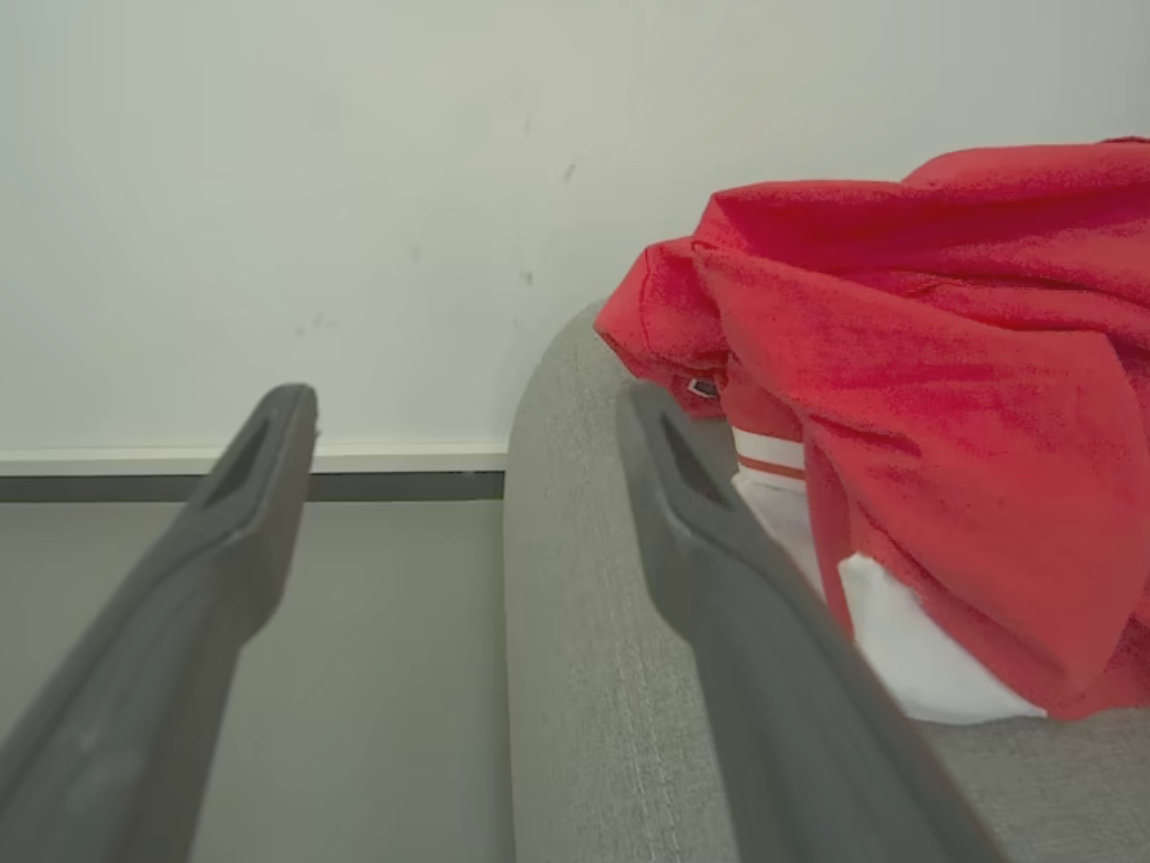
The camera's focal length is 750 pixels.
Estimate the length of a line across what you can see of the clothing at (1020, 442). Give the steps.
Real size ≈ 16.2 cm
Edge pixels: (1013, 147), (1027, 717)
Size in the image = √((1027 - 1013)² + (717 - 147)²) = 570 px
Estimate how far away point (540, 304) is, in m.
0.604
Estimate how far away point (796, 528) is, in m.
0.253
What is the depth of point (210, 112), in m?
0.518
